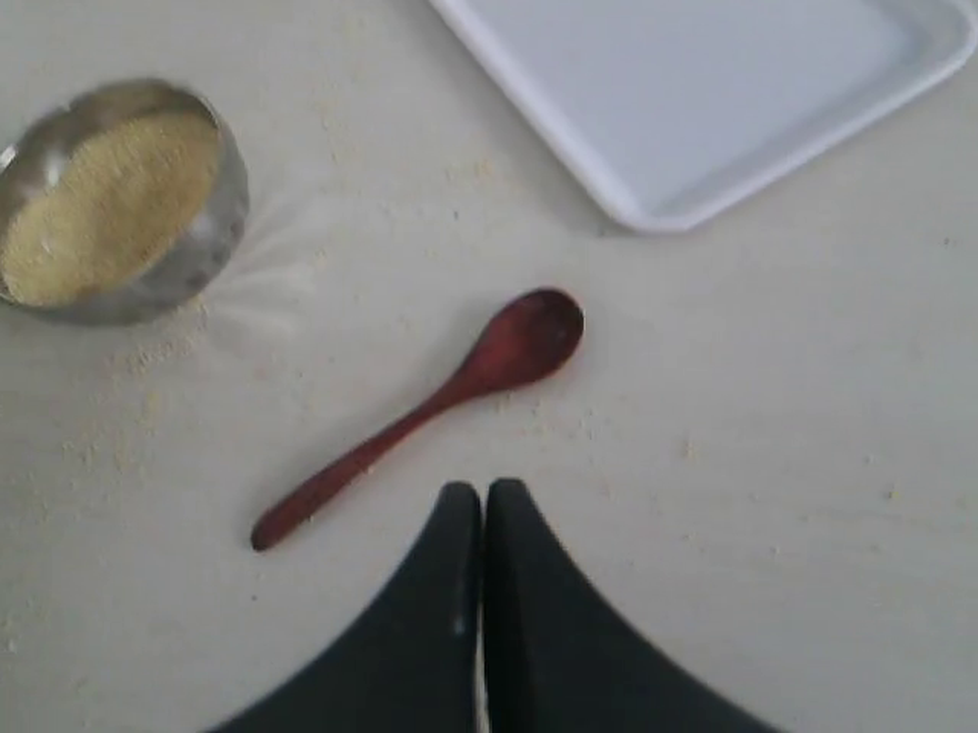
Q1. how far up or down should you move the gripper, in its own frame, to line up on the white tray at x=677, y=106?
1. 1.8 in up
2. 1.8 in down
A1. 1.

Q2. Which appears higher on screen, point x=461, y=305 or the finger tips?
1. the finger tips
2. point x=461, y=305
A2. 2.

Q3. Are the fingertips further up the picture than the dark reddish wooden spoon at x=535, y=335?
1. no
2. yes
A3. 1.

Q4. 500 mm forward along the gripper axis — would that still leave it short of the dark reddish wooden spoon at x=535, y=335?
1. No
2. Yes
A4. 1.

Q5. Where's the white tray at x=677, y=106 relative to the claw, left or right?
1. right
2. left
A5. 1.

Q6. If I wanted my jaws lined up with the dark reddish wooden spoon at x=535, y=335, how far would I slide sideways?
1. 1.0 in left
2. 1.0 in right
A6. 2.

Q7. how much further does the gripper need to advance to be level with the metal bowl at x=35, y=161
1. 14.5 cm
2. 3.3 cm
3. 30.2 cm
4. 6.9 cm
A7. 3.

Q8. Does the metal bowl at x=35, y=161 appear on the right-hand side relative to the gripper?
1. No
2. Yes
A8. 1.

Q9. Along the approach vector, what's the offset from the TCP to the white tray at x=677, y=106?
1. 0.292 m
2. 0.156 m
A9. 1.

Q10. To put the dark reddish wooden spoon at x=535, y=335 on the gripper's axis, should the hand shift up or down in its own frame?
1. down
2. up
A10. 1.

